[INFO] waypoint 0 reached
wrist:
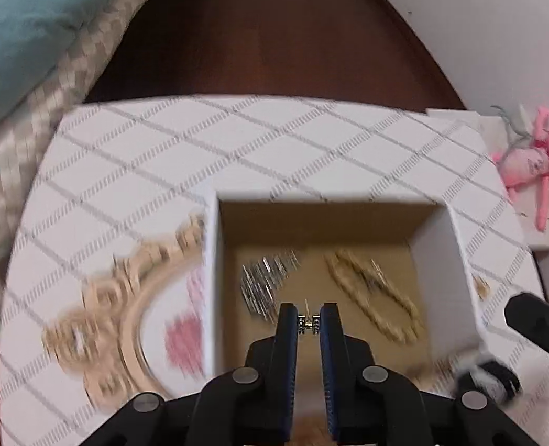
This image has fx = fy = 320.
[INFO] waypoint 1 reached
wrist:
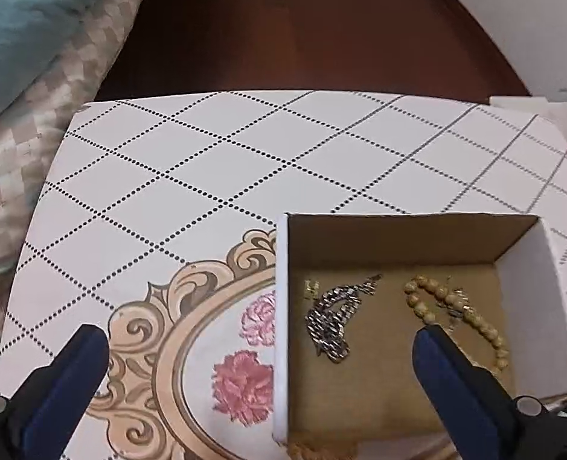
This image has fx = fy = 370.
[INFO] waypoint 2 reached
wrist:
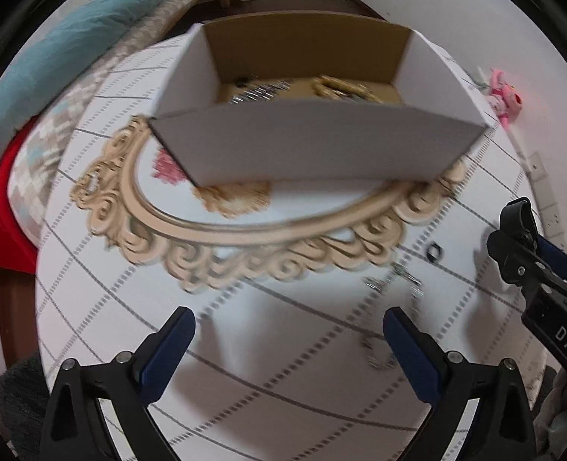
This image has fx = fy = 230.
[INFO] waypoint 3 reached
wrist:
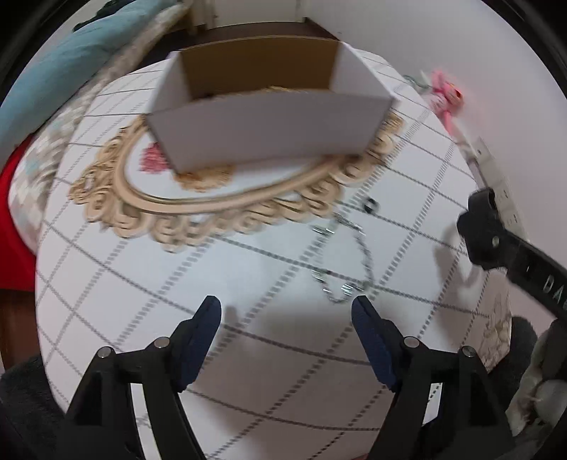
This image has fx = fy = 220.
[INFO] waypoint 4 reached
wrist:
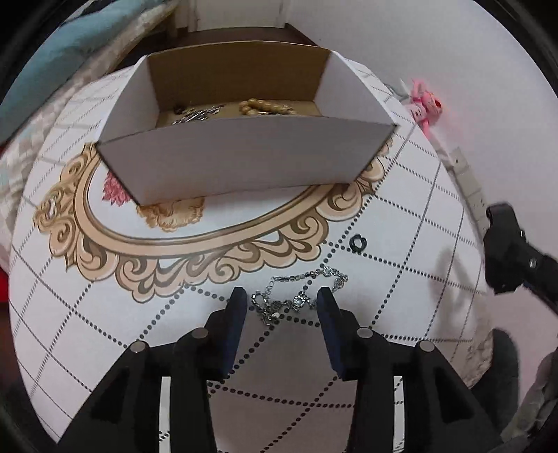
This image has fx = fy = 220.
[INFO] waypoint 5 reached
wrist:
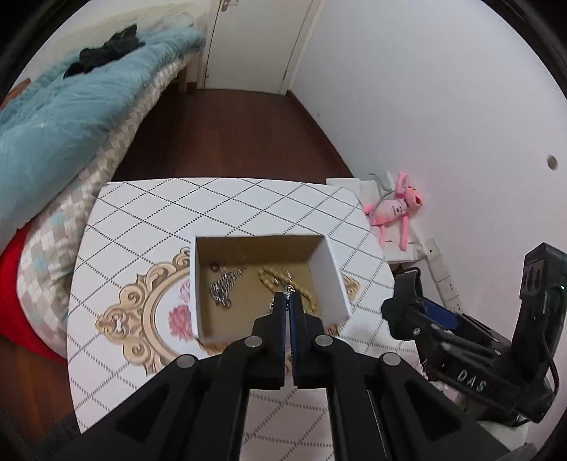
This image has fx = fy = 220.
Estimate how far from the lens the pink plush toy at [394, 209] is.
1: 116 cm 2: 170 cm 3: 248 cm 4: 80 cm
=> 4
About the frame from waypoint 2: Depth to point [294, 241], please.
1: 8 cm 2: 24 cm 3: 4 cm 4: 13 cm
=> 4
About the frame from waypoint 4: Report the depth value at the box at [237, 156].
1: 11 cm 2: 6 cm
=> 1
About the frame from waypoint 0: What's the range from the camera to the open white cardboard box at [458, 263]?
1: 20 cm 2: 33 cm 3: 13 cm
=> 1
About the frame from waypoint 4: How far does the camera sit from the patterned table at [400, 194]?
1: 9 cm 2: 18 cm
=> 2
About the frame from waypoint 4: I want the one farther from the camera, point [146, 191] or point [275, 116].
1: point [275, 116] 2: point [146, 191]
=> 2
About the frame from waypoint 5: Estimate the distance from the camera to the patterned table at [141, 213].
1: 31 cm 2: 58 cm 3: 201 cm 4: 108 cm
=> 1
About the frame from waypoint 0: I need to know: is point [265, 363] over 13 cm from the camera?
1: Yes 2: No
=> 2
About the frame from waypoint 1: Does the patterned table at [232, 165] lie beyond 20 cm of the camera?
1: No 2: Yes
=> 2
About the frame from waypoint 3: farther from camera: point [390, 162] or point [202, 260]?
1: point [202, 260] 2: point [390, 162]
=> 2
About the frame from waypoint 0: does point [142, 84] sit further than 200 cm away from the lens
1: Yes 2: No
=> 2
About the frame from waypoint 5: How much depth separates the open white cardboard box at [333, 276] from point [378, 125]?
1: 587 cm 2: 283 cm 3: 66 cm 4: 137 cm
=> 3
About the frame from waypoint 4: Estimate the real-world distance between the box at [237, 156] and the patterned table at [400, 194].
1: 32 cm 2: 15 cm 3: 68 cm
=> 2
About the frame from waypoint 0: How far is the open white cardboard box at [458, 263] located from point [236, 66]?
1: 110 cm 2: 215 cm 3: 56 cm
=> 1
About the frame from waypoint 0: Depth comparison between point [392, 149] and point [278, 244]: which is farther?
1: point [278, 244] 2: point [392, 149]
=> 2
